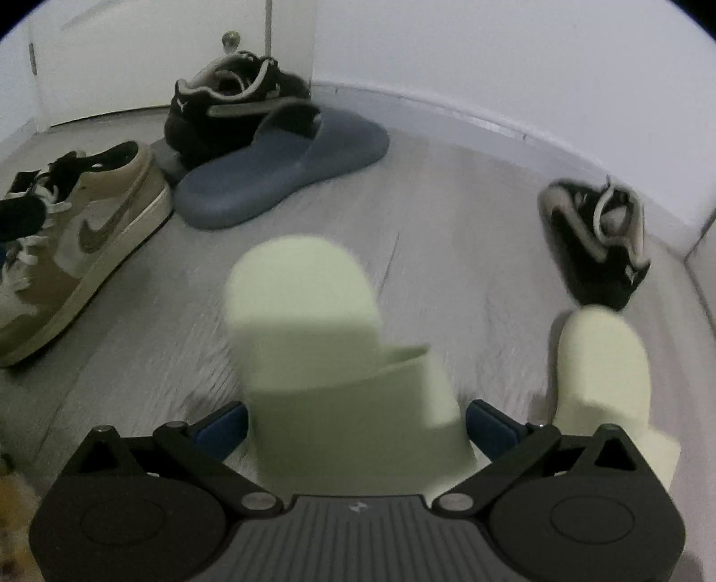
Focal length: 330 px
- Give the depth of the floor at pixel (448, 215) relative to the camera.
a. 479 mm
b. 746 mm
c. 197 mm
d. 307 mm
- d. 307 mm
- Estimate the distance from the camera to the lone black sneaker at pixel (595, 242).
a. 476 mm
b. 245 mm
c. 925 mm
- b. 245 mm
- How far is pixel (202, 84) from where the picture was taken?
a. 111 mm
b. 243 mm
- b. 243 mm
